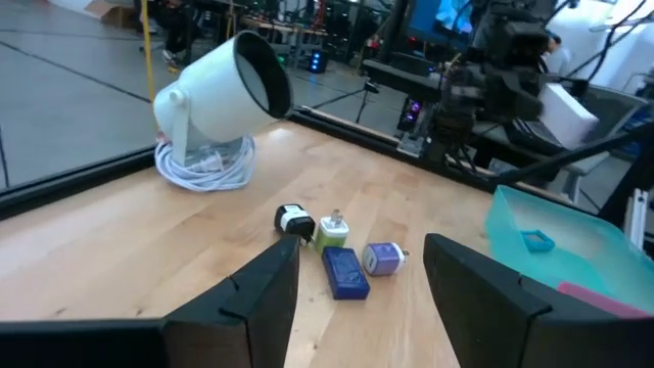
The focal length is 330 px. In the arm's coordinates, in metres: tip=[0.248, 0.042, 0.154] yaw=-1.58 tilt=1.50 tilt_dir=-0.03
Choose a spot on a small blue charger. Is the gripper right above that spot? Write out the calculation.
Small blue charger: pixel (348, 282)
Spot straight below the gripper: below the picture
Offset right in the picture: about 0.048 m
Offset up in the picture: about 0.161 m
Picture right, in the arm's axes = (cos(yaw), sin(yaw)) = (cos(-1.58), sin(-1.58)) = (-0.009, -1.000)
Picture up, in the arm's axes = (-sin(yaw), cos(yaw)) = (1.000, -0.009)
Move = offset right * picture right + offset up * picture up = 0.048 * (-0.009, -1.000) + 0.161 * (1.000, -0.009) = (0.161, -0.049) m
Target = tip + move = (0.248, 0.042) + (0.161, -0.049) = (0.409, -0.007) m
Length of the move = sqrt(0.161^2 + (-0.049)^2) = 0.168 m
Lined up (within 0.02 m)? 0.168 >= 0.02, so no
